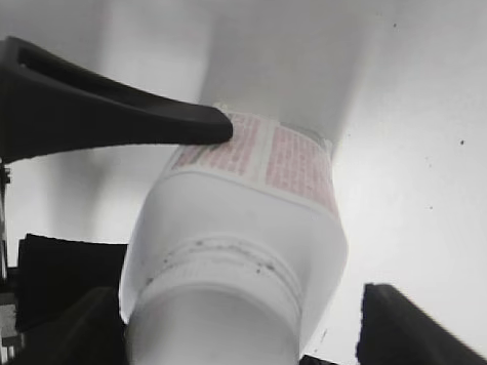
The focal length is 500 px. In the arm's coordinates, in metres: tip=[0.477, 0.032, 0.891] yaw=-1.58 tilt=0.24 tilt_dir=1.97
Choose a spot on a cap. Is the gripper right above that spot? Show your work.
Cap: at (214, 361)
Going straight down, the gripper lands at: (241, 323)
Offset right in the image ≈ -0.004 m
Offset up in the image ≈ -0.001 m
Image right, in the arm's axes = (cos(yaw), sin(yaw)) = (cos(-1.58), sin(-1.58)) = (-0.009, -1.000)
Image up, in the arm's axes = (-sin(yaw), cos(yaw)) = (1.000, -0.009)
Move = offset right × image right + offset up × image up = -0.004 × (-0.009, -1.000) + (-0.001) × (1.000, -0.009) = (-0.001, 0.004) m
Target = tip + move = (0.477, 0.032) + (-0.001, 0.004) = (0.476, 0.036) m
Length of the move = √((-0.001)² + 0.004²) = 0.004 m
Lined up (within 0.02 m)? 0.004 < 0.02, so yes
